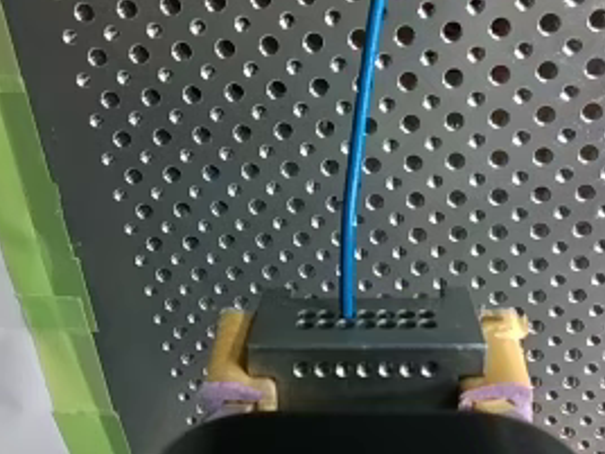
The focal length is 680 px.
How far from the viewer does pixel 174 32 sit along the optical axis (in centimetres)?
30.8

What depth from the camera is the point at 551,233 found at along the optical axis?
0.33 metres

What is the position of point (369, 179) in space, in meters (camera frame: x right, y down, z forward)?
(0.032, -0.023, 0.328)

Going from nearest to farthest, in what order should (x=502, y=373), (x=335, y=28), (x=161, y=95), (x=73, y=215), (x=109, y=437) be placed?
(x=502, y=373) → (x=335, y=28) → (x=161, y=95) → (x=73, y=215) → (x=109, y=437)

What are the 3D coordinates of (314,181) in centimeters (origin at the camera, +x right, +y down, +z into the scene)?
(0.6, -2.2, 33.8)

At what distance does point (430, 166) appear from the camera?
0.32 metres

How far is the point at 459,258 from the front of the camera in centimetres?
34.2

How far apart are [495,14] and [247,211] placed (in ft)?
0.50

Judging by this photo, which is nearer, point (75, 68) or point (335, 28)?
point (335, 28)

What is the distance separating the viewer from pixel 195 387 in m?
0.42

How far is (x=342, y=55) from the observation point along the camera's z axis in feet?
0.98

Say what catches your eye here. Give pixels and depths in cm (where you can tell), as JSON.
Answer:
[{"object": "dark connector", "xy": [364, 330], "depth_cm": 11.5}, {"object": "blue cable", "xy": [357, 152]}]

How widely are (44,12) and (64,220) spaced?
108 millimetres

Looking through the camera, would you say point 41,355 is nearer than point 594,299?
No

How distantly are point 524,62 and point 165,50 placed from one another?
15.9 centimetres

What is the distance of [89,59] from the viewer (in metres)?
0.32

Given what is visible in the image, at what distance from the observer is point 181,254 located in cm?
36.9

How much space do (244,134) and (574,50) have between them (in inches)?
6.08
